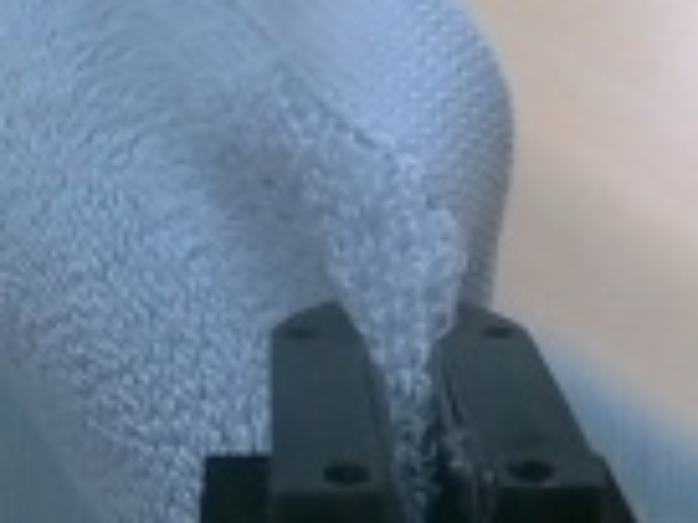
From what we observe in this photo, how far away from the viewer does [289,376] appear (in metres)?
0.09

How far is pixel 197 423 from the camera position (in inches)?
4.66

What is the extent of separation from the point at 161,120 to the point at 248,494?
0.08m

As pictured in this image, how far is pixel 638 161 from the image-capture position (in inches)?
13.15

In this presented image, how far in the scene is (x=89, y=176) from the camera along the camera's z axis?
0.496 ft

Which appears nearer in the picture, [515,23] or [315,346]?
[315,346]

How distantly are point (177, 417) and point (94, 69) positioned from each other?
6.6cm

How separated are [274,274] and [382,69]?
0.093ft

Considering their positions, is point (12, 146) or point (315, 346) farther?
point (12, 146)

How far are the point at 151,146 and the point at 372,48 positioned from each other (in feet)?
0.11

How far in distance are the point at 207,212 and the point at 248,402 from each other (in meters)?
0.03

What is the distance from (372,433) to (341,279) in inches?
1.43

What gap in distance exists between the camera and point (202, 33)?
0.509ft

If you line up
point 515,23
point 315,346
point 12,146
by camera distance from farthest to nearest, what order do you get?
point 515,23 > point 12,146 > point 315,346

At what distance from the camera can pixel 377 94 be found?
130 millimetres

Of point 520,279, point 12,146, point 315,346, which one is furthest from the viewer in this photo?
point 520,279

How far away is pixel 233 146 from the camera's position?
13.8 centimetres

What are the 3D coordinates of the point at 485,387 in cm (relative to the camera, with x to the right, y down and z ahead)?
(1.1, 1.0, 9.2)

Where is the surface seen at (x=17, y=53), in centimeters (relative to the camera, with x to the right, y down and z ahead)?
(-5.1, -3.2, 17.2)

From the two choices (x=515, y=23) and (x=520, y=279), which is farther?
(x=515, y=23)

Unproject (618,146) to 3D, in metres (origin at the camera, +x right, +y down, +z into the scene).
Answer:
(0.080, -0.034, 0.340)

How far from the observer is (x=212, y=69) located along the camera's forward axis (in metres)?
0.15

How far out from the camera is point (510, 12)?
0.40 metres
